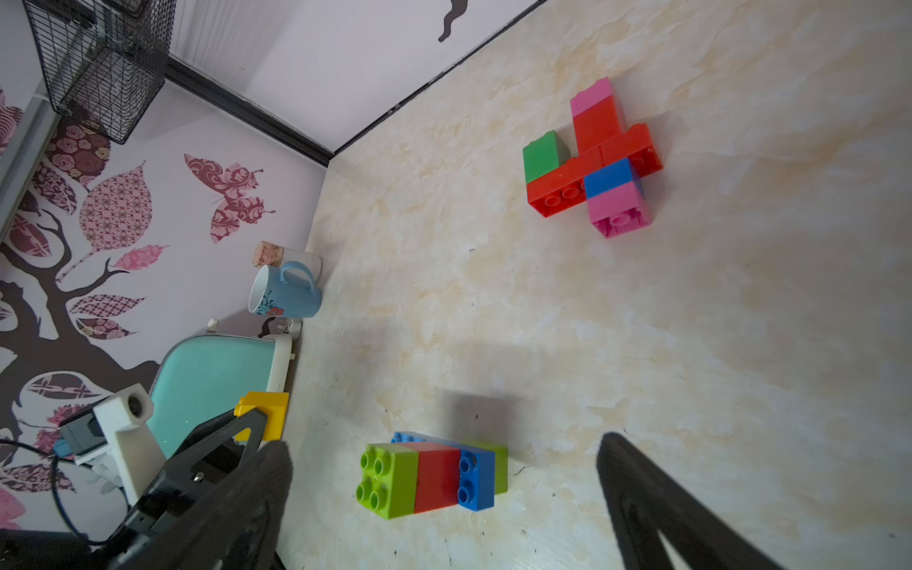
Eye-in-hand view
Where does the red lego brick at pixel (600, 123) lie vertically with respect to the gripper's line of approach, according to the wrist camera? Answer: up 7.5 cm
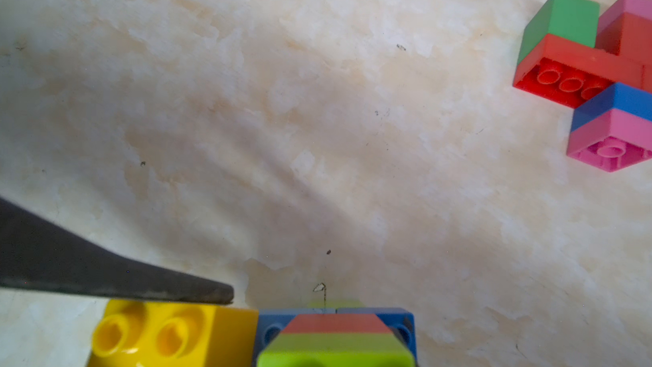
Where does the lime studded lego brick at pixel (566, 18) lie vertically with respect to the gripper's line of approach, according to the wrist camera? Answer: up 10.6 cm
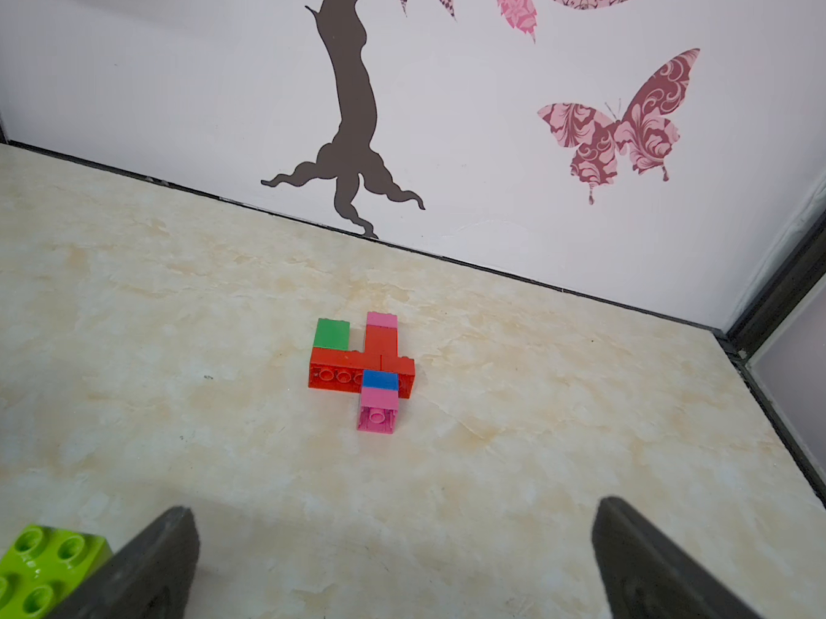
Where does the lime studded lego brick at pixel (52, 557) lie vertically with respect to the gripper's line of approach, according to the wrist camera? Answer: down 6.8 cm
